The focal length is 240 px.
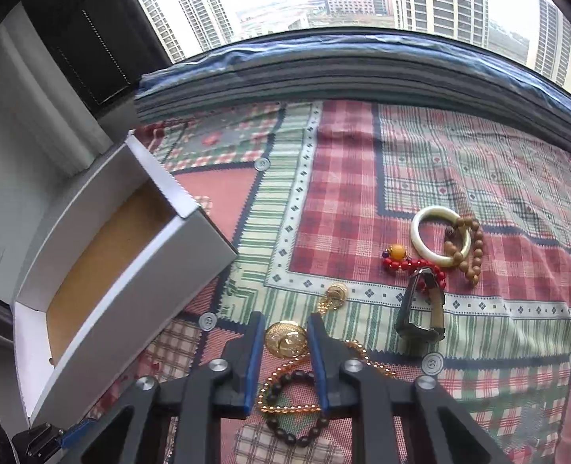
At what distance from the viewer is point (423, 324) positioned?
203 millimetres

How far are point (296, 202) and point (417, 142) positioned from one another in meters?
0.213

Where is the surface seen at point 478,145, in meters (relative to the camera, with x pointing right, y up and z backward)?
(0.323, 0.155, -0.295)

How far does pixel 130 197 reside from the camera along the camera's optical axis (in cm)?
43.0

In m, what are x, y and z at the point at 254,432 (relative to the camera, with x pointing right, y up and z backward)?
(-0.032, -0.200, -0.182)

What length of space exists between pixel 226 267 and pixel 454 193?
0.312 meters

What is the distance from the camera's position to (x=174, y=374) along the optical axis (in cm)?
23.0

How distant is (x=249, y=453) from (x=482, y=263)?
330 millimetres

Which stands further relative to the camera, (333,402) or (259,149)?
(259,149)

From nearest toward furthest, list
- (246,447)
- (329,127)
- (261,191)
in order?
(246,447) → (261,191) → (329,127)

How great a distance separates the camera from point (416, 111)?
358 mm

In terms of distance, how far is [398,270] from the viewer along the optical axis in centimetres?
24.1

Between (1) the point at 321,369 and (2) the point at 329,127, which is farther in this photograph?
(2) the point at 329,127

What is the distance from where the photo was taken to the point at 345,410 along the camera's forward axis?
0.191ft

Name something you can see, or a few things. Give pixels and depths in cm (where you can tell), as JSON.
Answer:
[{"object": "cream bangle", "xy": [439, 235]}, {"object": "gold medallion", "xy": [286, 338], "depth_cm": 11.5}]

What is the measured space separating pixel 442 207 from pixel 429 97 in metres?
0.261

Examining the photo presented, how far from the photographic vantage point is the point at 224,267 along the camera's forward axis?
0.290m

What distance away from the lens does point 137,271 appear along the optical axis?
19.6cm
